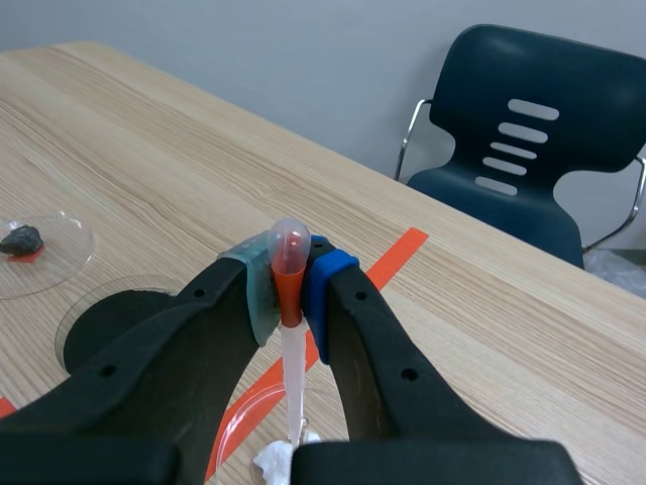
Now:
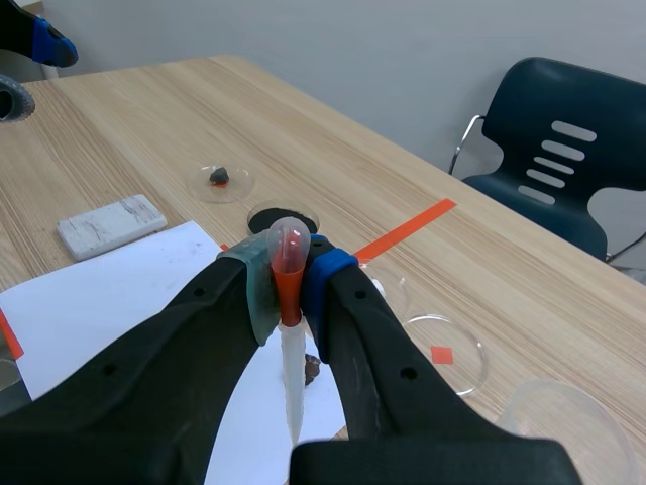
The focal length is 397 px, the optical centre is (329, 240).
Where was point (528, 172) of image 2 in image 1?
[485, 160]
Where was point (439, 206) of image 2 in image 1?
[404, 243]
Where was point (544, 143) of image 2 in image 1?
[501, 127]
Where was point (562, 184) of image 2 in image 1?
[524, 171]
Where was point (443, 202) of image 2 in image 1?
[409, 235]
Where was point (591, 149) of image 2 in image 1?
[554, 128]
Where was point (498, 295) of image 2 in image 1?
[529, 405]
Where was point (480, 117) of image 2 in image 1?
[426, 101]
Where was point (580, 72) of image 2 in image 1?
[536, 39]
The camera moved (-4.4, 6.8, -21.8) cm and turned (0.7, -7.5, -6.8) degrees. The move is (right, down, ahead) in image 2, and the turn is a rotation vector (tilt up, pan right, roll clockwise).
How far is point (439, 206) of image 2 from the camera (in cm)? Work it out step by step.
In image 1: (404, 243)
Lens distortion: small
Without the rotation = (404, 243) rotated by (-0.7, 7.5, 6.8) degrees = (458, 260)
Shift in y = 260 − 206 = 54 px
Pixels from centre = 260 − 240 = 20 px
Depth = (focal length × move down − pixels from centre × move ahead) / shift = (397 × 6.8 − 20 × (-21.8)) / 54 = (2699.6 − (-436)) / 54 = 3135.6 / 54 = 58.1 cm
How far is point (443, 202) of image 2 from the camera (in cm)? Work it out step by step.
In image 1: (409, 235)
Lens distortion: small
Without the rotation = (409, 235) rotated by (-0.7, 7.5, 6.8) degrees = (464, 253)
Shift in y = 253 − 202 = 51 px
Pixels from centre = 253 − 240 = 13 px
Depth = (focal length × move down − pixels from centre × move ahead) / shift = (397 × 6.8 − 13 × (-21.8)) / 51 = (2699.6 − (-283.4)) / 51 = 2983 / 51 = 58.5 cm
